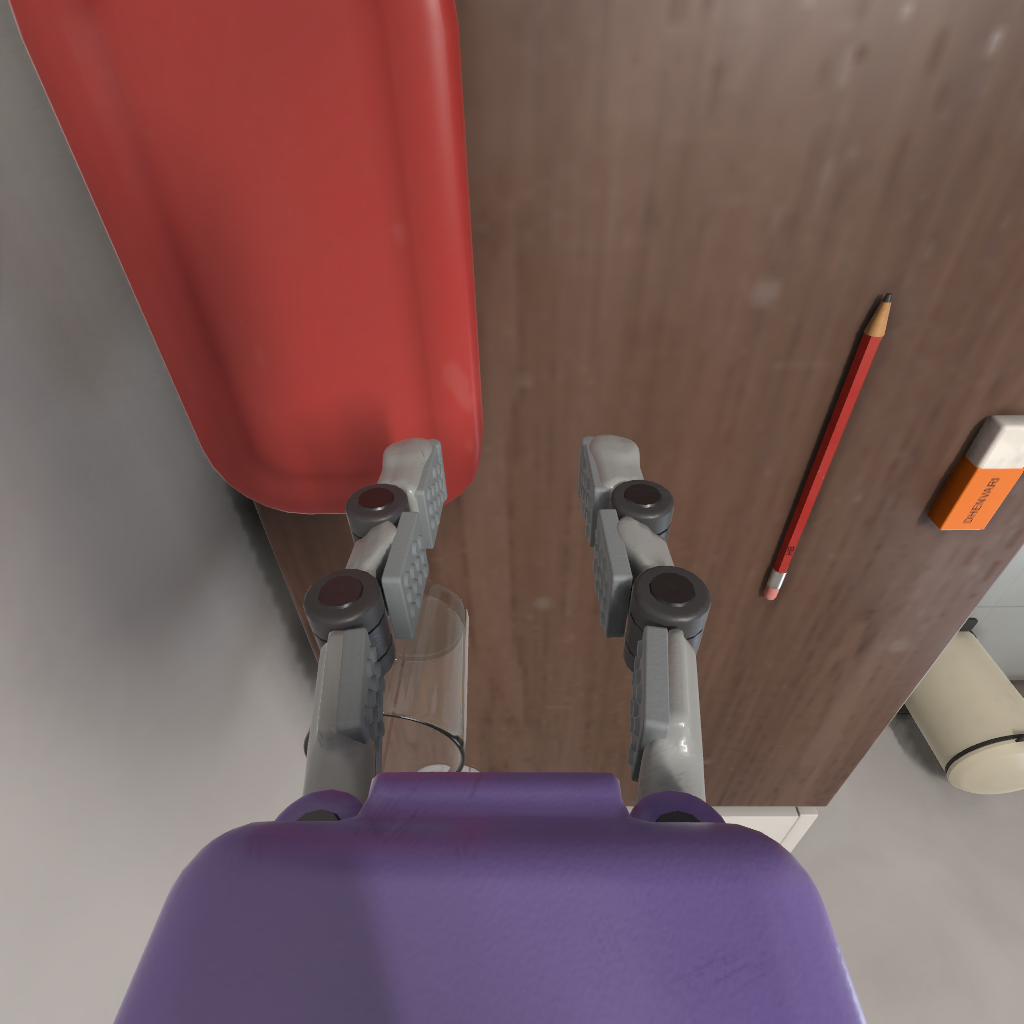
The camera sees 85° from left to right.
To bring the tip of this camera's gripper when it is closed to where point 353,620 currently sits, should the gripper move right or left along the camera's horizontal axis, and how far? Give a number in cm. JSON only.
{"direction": "left", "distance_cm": 2.6}

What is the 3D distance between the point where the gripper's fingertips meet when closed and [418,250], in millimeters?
77

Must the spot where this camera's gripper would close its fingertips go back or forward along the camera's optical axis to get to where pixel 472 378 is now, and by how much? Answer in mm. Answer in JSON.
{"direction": "forward", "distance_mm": 46}

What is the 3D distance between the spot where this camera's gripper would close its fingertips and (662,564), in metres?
0.041

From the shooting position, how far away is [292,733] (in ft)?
1.221

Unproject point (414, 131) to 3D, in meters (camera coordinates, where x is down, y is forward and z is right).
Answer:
(-0.092, 0.135, -0.023)

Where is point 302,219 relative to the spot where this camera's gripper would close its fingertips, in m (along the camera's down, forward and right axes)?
(-0.076, 0.021, -0.056)

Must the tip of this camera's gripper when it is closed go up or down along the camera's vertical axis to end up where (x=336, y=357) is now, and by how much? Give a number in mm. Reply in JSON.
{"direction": "up", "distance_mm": 45}

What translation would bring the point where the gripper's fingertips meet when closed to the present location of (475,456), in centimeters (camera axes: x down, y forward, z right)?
(-1.6, 6.4, -1.2)

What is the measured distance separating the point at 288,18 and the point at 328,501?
13.6 cm

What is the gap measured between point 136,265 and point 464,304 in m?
0.091

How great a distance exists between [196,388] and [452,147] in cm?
10.8

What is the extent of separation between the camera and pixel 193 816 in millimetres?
261

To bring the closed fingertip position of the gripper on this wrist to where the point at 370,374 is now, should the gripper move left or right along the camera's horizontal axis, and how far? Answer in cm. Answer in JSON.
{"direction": "left", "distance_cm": 4.5}

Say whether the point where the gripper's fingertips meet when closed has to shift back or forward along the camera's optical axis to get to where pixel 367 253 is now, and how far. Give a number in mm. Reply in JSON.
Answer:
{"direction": "forward", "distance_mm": 26}

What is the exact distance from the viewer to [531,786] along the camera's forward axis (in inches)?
2.41

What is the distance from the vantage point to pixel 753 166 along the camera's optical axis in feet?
0.646

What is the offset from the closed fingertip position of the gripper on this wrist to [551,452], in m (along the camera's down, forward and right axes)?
(-0.026, 0.143, 0.020)

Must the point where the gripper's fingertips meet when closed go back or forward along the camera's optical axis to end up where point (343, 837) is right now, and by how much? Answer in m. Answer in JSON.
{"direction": "back", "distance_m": 0.076}

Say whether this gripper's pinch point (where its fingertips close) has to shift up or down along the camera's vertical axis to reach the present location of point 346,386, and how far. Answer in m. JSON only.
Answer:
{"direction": "up", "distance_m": 0.038}
